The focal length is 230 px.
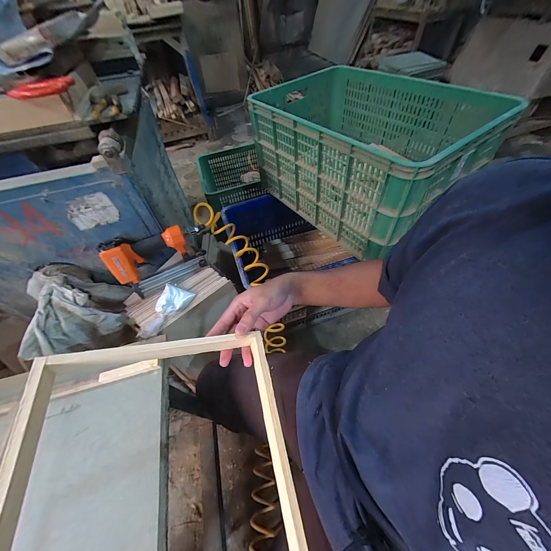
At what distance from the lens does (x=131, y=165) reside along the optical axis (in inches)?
21.54

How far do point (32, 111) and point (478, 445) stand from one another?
832 millimetres

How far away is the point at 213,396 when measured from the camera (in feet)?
1.843

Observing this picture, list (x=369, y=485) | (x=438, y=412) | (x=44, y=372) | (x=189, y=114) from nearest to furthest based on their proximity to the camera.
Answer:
(x=438, y=412) → (x=44, y=372) → (x=369, y=485) → (x=189, y=114)

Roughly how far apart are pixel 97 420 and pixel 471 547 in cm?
51.5

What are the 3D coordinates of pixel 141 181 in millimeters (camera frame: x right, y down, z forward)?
(-332, -233, 583)

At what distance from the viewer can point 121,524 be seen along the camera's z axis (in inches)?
12.97

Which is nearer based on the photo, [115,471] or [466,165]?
[115,471]

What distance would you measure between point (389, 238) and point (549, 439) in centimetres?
46.2

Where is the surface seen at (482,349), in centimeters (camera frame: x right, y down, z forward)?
(16.6, 5.9, 18.8)

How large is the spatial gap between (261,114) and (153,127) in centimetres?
41.6

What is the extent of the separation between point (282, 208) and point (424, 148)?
19.91 inches

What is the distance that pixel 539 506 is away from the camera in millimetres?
152

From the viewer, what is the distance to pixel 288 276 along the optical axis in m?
0.380

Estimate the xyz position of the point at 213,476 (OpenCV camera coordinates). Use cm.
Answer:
(-17.4, 56.7, 66.2)

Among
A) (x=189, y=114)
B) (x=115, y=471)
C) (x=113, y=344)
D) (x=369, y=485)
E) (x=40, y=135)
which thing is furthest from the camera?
(x=189, y=114)

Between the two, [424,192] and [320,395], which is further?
[424,192]

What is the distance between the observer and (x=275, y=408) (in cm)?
28.1

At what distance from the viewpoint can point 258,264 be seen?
66.2 cm

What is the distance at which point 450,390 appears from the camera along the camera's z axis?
0.684ft

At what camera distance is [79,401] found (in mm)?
427

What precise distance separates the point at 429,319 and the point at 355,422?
6.76 inches

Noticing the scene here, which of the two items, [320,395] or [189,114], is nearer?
[320,395]
